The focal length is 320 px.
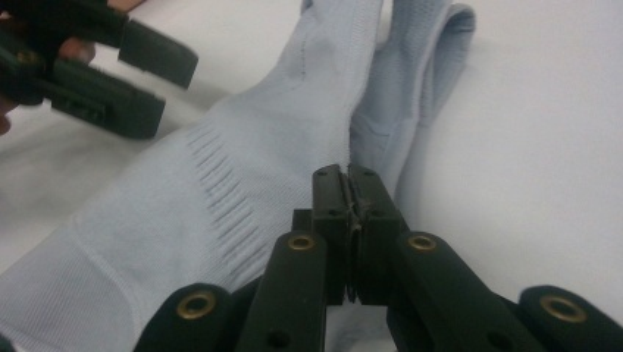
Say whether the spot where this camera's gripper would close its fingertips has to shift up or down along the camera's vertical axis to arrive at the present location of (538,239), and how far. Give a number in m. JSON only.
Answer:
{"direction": "down", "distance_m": 0.025}

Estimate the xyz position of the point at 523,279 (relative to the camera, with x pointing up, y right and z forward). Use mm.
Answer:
(-48, 99, 147)

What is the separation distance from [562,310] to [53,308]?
0.622 feet

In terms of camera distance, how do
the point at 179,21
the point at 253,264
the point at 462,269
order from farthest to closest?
the point at 179,21 → the point at 253,264 → the point at 462,269

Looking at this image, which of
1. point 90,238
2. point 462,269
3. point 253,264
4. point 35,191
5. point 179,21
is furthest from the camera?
point 179,21

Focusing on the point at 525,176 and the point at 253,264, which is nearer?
the point at 253,264

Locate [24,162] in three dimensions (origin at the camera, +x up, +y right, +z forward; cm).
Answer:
(1.1, -23.2, 25.7)

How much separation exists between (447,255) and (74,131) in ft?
1.007

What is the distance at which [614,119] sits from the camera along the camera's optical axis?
0.184 meters

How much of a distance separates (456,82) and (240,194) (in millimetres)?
165

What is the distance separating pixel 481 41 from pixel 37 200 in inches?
13.76

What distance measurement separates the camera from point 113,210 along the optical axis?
176mm

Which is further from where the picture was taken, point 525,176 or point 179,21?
point 179,21

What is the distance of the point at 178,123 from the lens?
0.796 feet

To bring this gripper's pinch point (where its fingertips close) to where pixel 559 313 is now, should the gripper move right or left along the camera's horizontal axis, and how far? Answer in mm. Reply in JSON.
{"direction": "right", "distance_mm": 32}

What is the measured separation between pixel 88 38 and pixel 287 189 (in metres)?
0.162

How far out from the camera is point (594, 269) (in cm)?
14.5

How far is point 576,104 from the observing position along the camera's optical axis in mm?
194

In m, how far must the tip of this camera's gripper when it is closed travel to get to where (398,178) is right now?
0.081

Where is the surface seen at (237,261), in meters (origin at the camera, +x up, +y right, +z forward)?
(-0.037, -0.032, 0.137)

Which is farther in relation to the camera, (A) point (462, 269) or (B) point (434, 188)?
(B) point (434, 188)

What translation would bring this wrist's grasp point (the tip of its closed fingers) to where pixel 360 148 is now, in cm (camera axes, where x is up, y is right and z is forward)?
(2.2, 1.9, 6.9)

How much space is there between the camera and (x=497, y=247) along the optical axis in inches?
6.18

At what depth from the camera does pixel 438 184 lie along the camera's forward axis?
181 millimetres

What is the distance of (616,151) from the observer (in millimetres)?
173

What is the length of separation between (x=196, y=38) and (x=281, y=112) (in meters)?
0.173

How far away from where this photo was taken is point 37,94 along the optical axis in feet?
0.542
